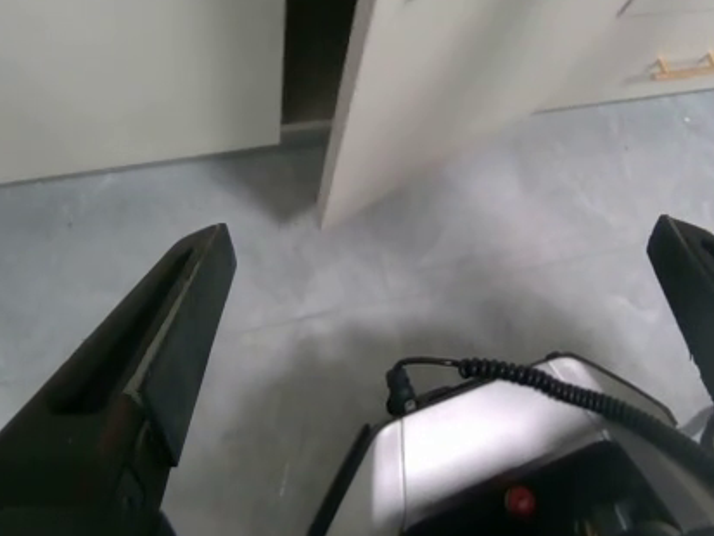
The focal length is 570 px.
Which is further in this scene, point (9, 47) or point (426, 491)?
point (426, 491)

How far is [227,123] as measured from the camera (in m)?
0.682

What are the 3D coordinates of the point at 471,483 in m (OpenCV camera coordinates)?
(0.115, 0.216, 0.560)

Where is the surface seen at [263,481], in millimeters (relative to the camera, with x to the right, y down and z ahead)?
(-121, 280, 753)

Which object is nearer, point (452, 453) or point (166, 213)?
point (452, 453)

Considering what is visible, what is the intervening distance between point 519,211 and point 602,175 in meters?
0.193

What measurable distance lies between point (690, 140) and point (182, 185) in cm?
93.8

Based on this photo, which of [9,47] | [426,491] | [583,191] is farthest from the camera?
[583,191]

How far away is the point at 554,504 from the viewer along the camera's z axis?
1.842 ft

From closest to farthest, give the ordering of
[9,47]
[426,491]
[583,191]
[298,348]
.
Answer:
[9,47] → [426,491] → [298,348] → [583,191]

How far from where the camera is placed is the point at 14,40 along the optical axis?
468 mm

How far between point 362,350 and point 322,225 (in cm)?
19.1

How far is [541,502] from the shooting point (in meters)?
0.560

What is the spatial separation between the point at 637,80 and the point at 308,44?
51.7 cm

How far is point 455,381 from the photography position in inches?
23.89

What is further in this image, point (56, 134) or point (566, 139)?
point (566, 139)

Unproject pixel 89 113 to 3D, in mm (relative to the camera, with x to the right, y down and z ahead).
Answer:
(-265, -154, 583)

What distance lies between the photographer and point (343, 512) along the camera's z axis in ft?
1.788

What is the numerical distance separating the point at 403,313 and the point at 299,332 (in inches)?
6.14

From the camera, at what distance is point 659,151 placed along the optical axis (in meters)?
1.028

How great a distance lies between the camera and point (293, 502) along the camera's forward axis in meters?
0.751

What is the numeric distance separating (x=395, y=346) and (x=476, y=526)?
0.324m

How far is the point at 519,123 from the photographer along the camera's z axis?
0.981 metres
